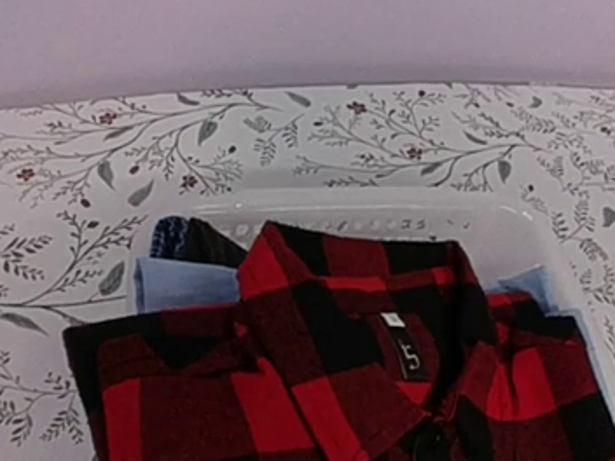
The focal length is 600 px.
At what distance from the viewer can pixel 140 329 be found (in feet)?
0.706

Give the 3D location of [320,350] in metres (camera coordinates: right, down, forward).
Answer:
(0.005, 0.046, 0.228)

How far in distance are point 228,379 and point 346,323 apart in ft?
0.186

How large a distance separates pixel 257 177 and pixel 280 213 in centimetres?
15.8

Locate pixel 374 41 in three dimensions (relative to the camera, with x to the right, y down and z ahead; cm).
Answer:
(6.5, -19.1, 57.7)

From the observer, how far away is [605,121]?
0.634 meters

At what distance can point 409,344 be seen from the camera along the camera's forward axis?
0.891 ft

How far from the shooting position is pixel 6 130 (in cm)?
49.5

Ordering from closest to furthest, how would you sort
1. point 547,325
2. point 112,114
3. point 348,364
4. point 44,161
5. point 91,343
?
point 91,343
point 348,364
point 547,325
point 44,161
point 112,114

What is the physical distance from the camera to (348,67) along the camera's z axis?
599mm

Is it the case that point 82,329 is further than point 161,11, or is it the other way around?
point 161,11

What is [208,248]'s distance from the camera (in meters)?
0.300

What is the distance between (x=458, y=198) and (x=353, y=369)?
0.182m

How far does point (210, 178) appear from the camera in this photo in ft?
1.614

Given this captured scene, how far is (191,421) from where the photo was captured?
0.613ft

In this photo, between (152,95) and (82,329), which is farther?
(152,95)

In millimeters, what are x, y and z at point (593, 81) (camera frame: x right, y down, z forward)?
(367, -198, 696)

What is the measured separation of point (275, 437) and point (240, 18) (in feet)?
1.387

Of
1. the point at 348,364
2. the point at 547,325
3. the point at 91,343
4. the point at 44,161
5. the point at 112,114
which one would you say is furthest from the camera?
the point at 112,114

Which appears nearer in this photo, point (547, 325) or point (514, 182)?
point (547, 325)

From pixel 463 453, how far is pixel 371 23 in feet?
1.406

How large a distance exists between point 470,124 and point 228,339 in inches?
16.95

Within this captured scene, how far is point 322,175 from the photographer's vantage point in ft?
1.680
